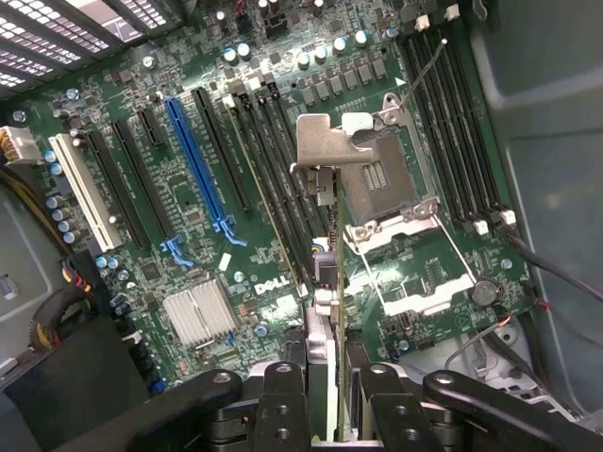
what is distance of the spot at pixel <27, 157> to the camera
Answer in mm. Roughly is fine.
250 millimetres
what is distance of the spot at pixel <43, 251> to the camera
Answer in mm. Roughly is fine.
259 millimetres
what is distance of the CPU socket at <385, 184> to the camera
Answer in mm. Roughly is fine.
271 millimetres
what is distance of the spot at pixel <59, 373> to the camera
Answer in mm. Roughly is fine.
204 millimetres
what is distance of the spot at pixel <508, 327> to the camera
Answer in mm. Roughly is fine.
309 millimetres
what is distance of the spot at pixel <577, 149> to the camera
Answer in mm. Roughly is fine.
200 millimetres
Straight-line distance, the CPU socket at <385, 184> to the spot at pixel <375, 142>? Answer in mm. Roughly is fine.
31 millimetres
